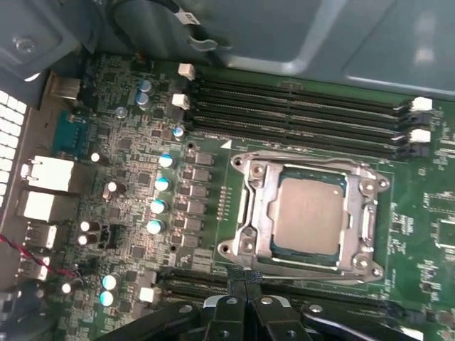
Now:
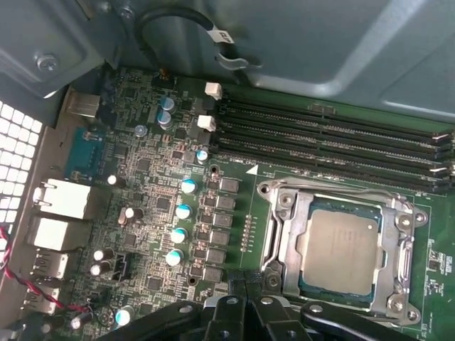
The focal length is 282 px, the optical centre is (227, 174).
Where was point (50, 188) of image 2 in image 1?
[36, 164]
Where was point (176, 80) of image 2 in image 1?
[153, 64]
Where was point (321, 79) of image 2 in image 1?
[287, 58]
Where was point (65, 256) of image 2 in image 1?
[54, 227]
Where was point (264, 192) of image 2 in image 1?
[238, 164]
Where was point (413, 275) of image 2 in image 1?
[377, 235]
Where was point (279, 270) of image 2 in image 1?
[253, 235]
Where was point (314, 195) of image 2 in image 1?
[284, 165]
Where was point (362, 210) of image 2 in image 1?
[329, 178]
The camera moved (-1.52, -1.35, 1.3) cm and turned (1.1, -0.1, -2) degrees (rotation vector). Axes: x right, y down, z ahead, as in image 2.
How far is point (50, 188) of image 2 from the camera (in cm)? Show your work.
Match in image 1: (36, 164)
Lens distortion: small
Without the rotation = (36, 164) rotated by (-1.1, 0.1, 2) degrees = (37, 163)
Parallax in y = 163 - 188 = -25 px
Pixels from centre = 163 - 174 = -11 px
Depth = (focal length × move down - pixels from centre × move ahead) / parallax = (282 × (-1.35) - (-11) × 1.3) / (-25) = (-380.7 - (-14.3)) / (-25) = -366.4 / (-25) = 14.7 cm
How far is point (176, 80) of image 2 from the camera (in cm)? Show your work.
Match in image 1: (153, 64)
Lens distortion: small
Without the rotation = (153, 64) rotated by (-1.1, 0.1, 2) degrees = (158, 68)
Parallax in x = 158 - 176 = -18 px
Pixels from centre = 158 - 227 = -69 px
Depth = (focal length × move right - pixels from centre × move ahead) / parallax = (282 × (-1.52) - (-69) × 1.3) / (-18) = (-428.64 - (-89.7)) / (-18) = -338.94 / (-18) = 18.8 cm
